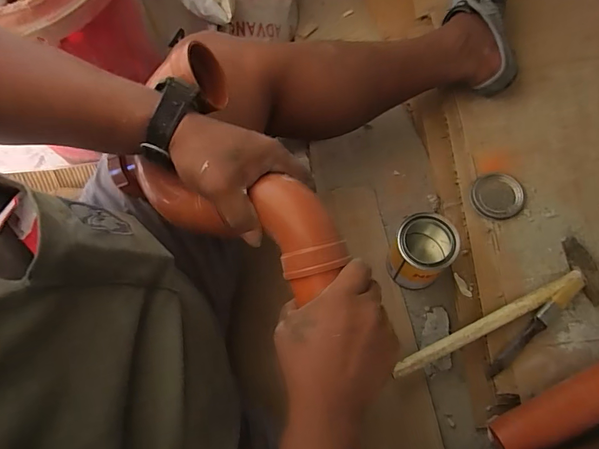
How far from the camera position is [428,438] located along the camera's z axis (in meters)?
0.442

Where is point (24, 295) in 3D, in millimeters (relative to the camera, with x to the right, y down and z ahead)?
(-141, 38, 208)

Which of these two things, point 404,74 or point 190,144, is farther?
point 404,74

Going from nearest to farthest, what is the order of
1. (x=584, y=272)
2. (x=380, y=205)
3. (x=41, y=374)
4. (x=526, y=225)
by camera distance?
(x=41, y=374), (x=584, y=272), (x=526, y=225), (x=380, y=205)

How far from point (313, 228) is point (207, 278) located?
183 millimetres

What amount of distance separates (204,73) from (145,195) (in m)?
0.137

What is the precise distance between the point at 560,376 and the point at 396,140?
0.438 meters

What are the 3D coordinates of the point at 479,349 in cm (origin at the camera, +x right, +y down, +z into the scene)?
(25.4, 17.7, 51.2)

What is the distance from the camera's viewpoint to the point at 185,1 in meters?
0.633

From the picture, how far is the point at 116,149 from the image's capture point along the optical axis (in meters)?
0.361

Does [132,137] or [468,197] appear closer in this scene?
[132,137]

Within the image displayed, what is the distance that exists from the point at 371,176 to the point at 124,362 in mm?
502

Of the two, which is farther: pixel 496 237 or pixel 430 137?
pixel 430 137

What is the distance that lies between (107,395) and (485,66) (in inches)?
25.19

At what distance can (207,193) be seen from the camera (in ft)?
1.075

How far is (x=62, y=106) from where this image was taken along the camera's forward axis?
0.329 m

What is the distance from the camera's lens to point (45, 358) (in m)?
0.207

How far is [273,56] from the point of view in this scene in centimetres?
50.6

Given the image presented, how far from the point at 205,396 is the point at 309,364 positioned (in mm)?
82

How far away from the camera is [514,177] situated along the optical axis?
56.5 centimetres

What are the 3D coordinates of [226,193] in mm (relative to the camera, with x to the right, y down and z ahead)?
(-59, -24, 326)

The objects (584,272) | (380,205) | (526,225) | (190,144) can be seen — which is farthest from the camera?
(380,205)

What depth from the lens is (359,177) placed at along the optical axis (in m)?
0.654
